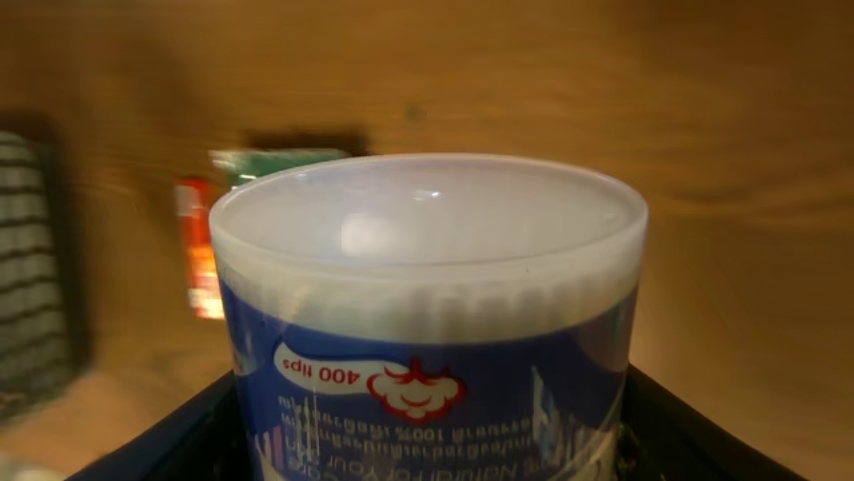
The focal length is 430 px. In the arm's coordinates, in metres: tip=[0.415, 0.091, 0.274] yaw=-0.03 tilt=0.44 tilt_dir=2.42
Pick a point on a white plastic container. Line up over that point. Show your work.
White plastic container: pixel (463, 388)
Spot straight below the gripper: (540, 232)
Offset right in the image ≈ 0.020 m, ignoring height (the point only appears left of the landing spot because of the viewpoint)
Offset up in the image ≈ 0.026 m, ignoring height (the point only appears below the landing spot because of the viewpoint)
Image right, in the arm's axes = (cos(yaw), sin(yaw)) = (cos(-0.03), sin(-0.03)) = (1.000, -0.030)
Image up, in the arm's axes = (-sin(yaw), cos(yaw)) = (0.030, 1.000)
Move = offset right × image right + offset up × image up = 0.020 × (1.000, -0.030) + 0.026 × (0.030, 1.000) = (0.021, 0.025) m
Target = tip + move = (0.415, 0.091) + (0.021, 0.025) = (0.436, 0.116) m
Length of the move = √(0.021² + 0.025²) = 0.033 m
Lined up to begin with (within 0.02 m)? 0.033 ≥ 0.02, so no
